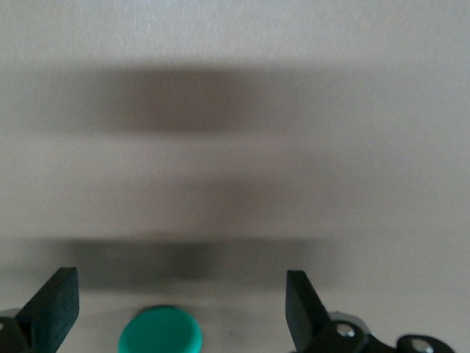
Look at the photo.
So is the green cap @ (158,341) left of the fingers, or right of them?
Left.
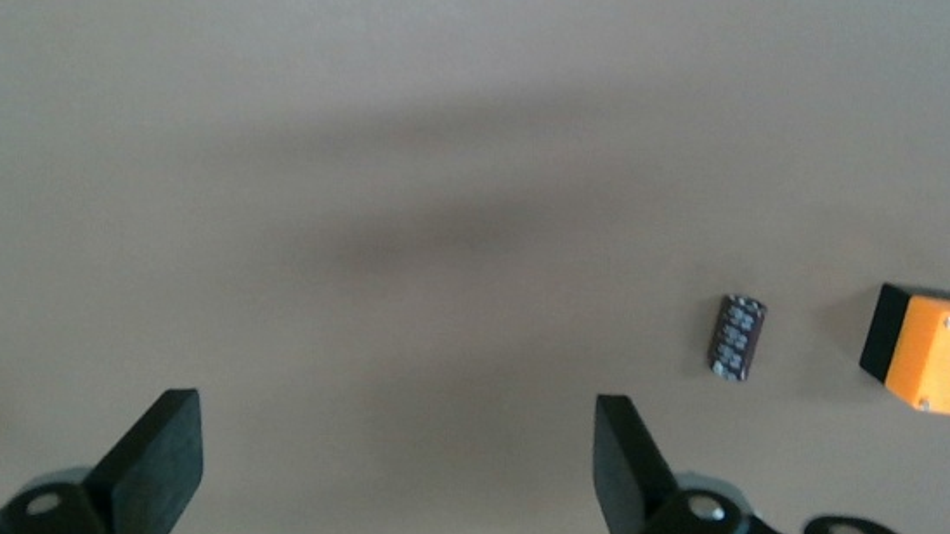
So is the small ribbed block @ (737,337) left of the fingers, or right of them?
Right.
